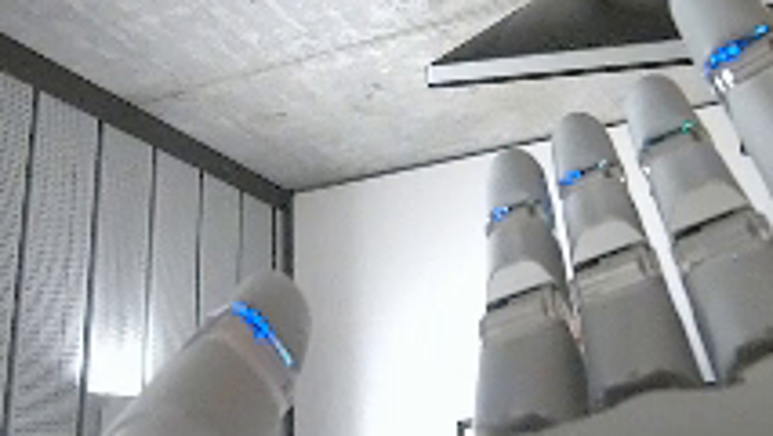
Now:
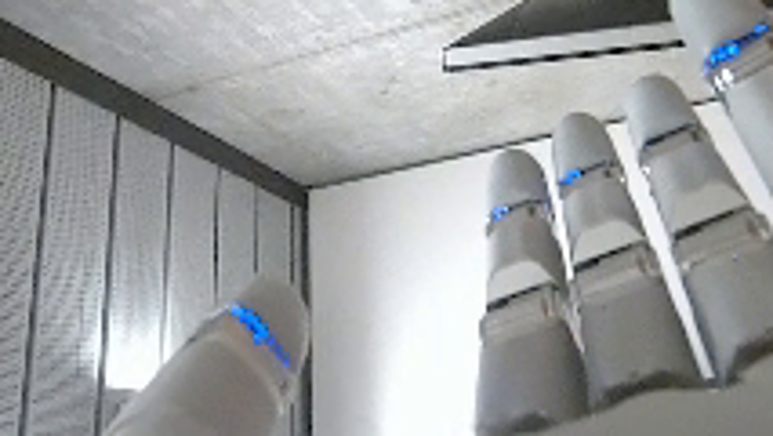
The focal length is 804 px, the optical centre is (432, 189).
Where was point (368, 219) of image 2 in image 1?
[353, 223]
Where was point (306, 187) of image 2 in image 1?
[289, 191]
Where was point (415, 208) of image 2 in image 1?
[400, 213]
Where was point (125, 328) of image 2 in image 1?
[108, 332]
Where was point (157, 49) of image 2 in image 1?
[141, 55]
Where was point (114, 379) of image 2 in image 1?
[97, 383]
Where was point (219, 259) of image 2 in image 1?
[203, 263]
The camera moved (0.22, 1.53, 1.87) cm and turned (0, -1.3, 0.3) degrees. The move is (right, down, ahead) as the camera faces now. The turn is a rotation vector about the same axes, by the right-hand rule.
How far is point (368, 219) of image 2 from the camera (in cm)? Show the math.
Match in image 1: (353, 223)
Lens distortion: small
Without the rotation = (353, 223) rotated by (0, 1.3, -0.3) degrees = (372, 223)
Parallax in x = 372 - 368 = 4 px, too small to triangulate
Depth ≈ 260.5 cm
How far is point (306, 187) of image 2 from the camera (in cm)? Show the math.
Match in image 1: (289, 191)
Lens distortion: small
Without the rotation = (289, 191) rotated by (0, 1.3, -0.3) degrees = (308, 192)
Parallax in y = 192 - 187 = 5 px, too small to triangulate
Depth ≈ 271.4 cm
